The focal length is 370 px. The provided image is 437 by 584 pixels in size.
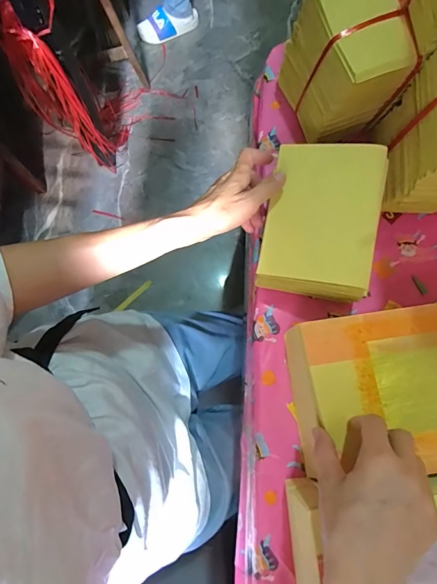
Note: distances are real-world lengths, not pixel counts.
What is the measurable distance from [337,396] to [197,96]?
4.153ft

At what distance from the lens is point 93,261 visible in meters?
0.37

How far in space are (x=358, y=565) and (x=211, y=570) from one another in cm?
88.9

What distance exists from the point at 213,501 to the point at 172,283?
764 mm

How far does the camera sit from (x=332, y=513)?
0.28m

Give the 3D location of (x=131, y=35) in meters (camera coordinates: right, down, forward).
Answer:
(-0.327, -0.966, 1.349)

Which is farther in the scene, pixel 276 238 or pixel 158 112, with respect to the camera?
pixel 158 112

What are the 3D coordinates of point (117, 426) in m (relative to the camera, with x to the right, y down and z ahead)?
(-0.120, 0.160, 0.439)

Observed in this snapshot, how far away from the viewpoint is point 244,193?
382mm

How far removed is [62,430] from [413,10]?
0.51 m

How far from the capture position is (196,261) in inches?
48.73

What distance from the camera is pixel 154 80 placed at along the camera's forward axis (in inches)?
52.18

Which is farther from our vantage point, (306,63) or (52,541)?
(306,63)

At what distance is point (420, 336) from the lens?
0.39 metres

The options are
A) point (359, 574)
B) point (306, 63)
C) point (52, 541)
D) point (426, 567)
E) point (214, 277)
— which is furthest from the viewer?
point (214, 277)

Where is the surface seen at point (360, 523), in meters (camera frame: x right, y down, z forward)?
(0.099, 0.163, 0.265)

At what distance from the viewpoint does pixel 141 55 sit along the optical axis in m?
1.33

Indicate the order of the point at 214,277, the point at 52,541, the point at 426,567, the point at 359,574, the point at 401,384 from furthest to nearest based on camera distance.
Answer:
the point at 214,277
the point at 401,384
the point at 426,567
the point at 359,574
the point at 52,541

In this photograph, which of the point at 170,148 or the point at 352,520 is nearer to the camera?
the point at 352,520

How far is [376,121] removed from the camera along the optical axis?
1.553 feet

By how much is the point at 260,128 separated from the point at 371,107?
144 millimetres

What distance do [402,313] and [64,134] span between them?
129.0 centimetres

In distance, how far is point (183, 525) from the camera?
20.38 inches
